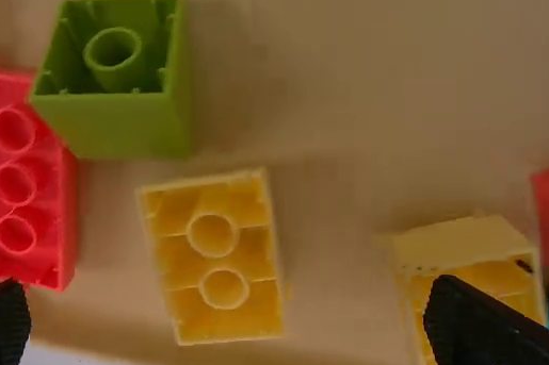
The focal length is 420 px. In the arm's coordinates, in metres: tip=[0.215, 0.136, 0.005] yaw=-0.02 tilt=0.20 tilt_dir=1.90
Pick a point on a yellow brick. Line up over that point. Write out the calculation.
Yellow brick: at (212, 260)
Going straight down, the gripper lands at: (232, 263)
Offset right in the picture ≈ -0.005 m
Offset up in the picture ≈ 0.000 m
Picture right, in the arm's axes = (cos(yaw), sin(yaw)) = (cos(-0.02), sin(-0.02)) = (1.000, -0.020)
Picture up, in the arm's axes = (-sin(yaw), cos(yaw)) = (0.020, 1.000)
Move = offset right · picture right + offset up · picture up = -0.005 · (1.000, -0.020) + 0.000 · (0.020, 1.000) = (-0.005, 0.000) m
Target = tip + move = (0.215, 0.136) + (-0.005, 0.000) = (0.210, 0.136) m
Length of the move = √((-0.005)² + 0.000²) = 0.005 m
Lined up to begin with (within 0.02 m)? 0.005 < 0.02, so yes
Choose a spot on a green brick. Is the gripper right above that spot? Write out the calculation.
Green brick: at (116, 77)
Going straight down, the gripper lands at: (232, 263)
Offset right in the picture ≈ -0.027 m
Offset up in the picture ≈ 0.049 m
Picture right, in the arm's axes = (cos(yaw), sin(yaw)) = (cos(-0.02), sin(-0.02)) = (1.000, -0.020)
Picture up, in the arm's axes = (-sin(yaw), cos(yaw)) = (0.020, 1.000)
Move = offset right · picture right + offset up · picture up = -0.027 · (1.000, -0.020) + 0.049 · (0.020, 1.000) = (-0.026, 0.050) m
Target = tip + move = (0.215, 0.136) + (-0.026, 0.050) = (0.189, 0.186) m
Length of the move = √((-0.026)² + 0.050²) = 0.056 m
Lined up (within 0.02 m)? 0.056 ≥ 0.02, so no
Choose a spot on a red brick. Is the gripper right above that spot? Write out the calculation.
Red brick: at (12, 183)
Going straight down, the gripper lands at: (232, 263)
Offset right in the picture ≈ -0.067 m
Offset up in the picture ≈ 0.016 m
Picture right, in the arm's axes = (cos(yaw), sin(yaw)) = (cos(-0.02), sin(-0.02)) = (1.000, -0.020)
Picture up, in the arm's axes = (-sin(yaw), cos(yaw)) = (0.020, 1.000)
Move = offset right · picture right + offset up · picture up = -0.067 · (1.000, -0.020) + 0.016 · (0.020, 1.000) = (-0.067, 0.017) m
Target = tip + move = (0.215, 0.136) + (-0.067, 0.017) = (0.148, 0.153) m
Length of the move = √((-0.067)² + 0.017²) = 0.069 m
Lined up (within 0.02 m)? 0.069 ≥ 0.02, so no
